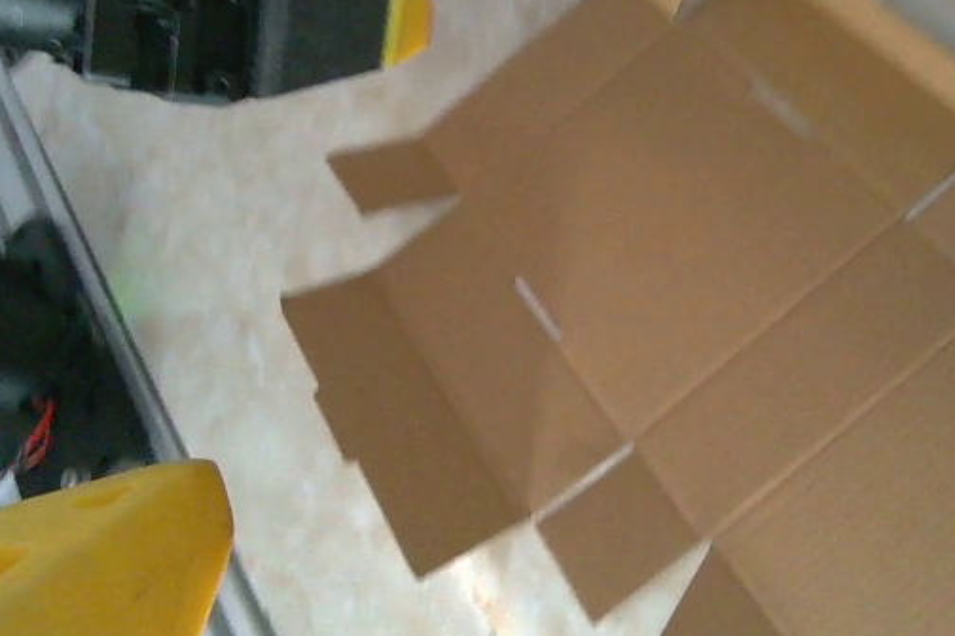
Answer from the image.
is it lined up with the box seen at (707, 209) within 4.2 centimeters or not nope
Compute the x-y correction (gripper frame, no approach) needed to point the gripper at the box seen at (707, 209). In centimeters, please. Move the gripper 5.3 centimeters right and 7.2 centimeters down.
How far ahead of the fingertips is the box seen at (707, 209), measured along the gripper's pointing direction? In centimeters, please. 23.8 centimeters from the fingertips.
